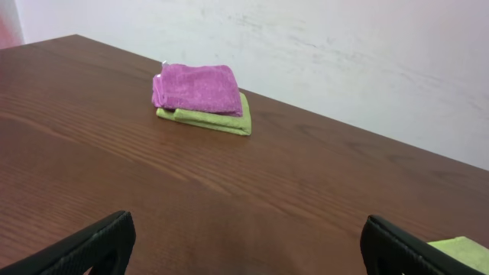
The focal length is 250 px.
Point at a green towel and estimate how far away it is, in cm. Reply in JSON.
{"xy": [231, 124], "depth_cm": 44.1}
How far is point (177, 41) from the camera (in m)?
0.64
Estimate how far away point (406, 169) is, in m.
0.51
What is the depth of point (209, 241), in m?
0.27
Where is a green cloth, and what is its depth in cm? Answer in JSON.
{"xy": [459, 247], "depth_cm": 35.4}
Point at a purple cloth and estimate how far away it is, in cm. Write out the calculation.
Pixel: (191, 88)
Edge pixels: (152, 88), (239, 91)
Size in pixels = sqrt((239 - 152)^2 + (91 - 88)^2) = 87 px
Physical size: about 15.4 cm
Depth = focal length * physical size / size in pixels = 250 * 15.4 / 87 = 44.3 cm
